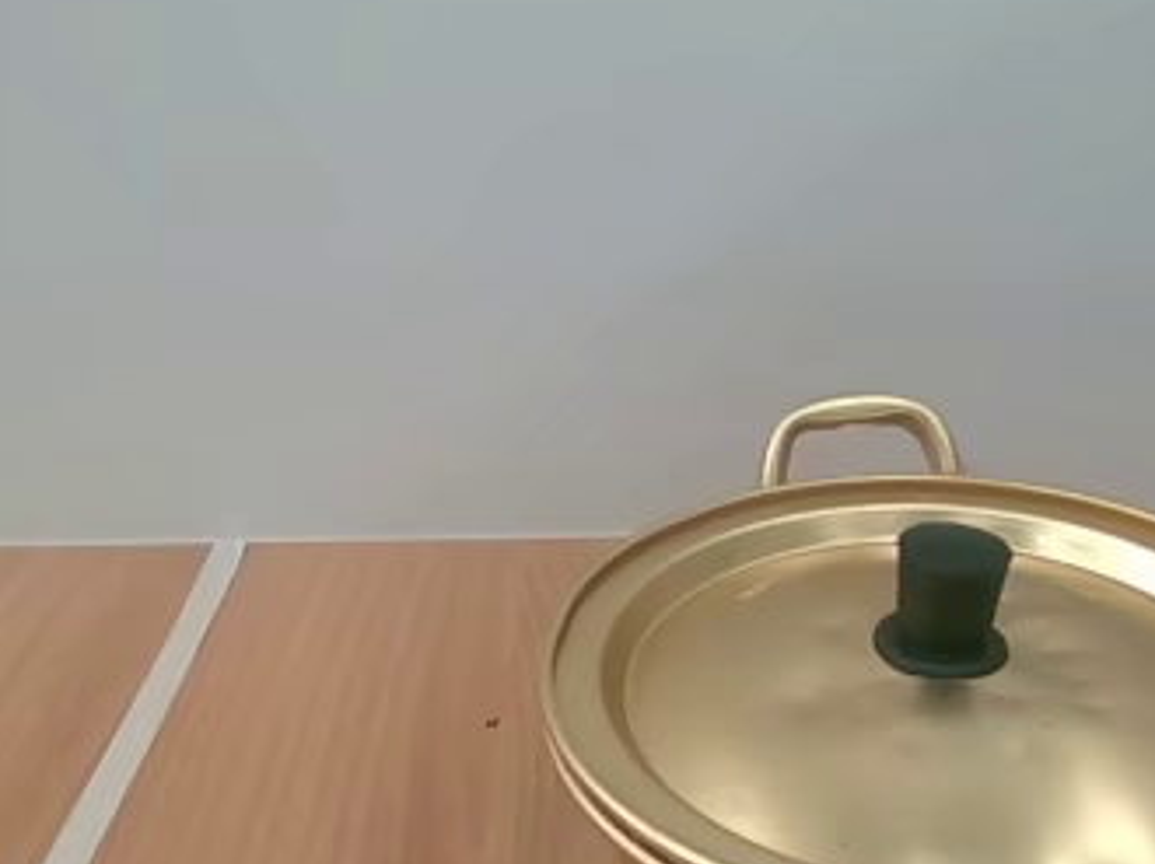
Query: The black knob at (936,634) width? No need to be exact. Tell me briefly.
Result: 20 mm
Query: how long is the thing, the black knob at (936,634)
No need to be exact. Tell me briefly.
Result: around 31 mm
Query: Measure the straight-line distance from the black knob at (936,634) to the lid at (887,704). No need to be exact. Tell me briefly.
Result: Looks like 18 mm.
